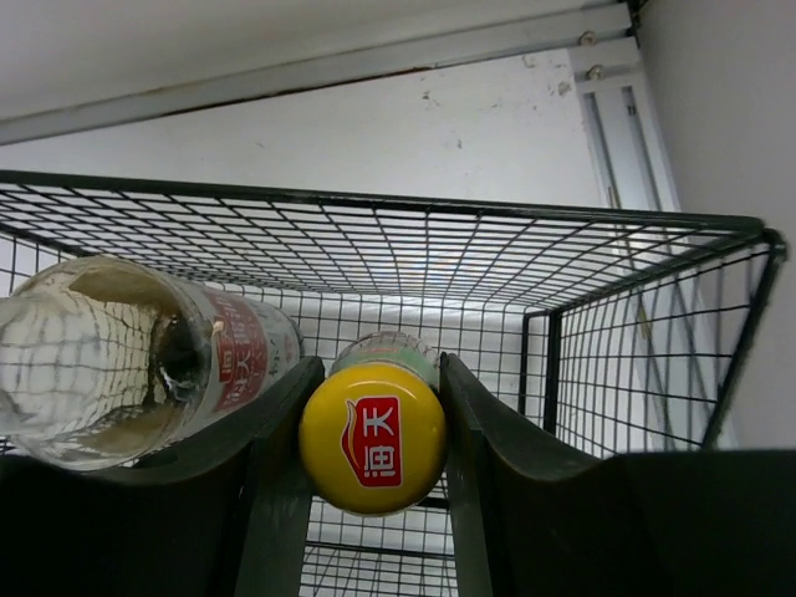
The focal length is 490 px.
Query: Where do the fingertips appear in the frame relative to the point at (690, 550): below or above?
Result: above
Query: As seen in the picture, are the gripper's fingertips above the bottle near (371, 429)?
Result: yes
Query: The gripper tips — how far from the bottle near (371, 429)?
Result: 4.6 cm
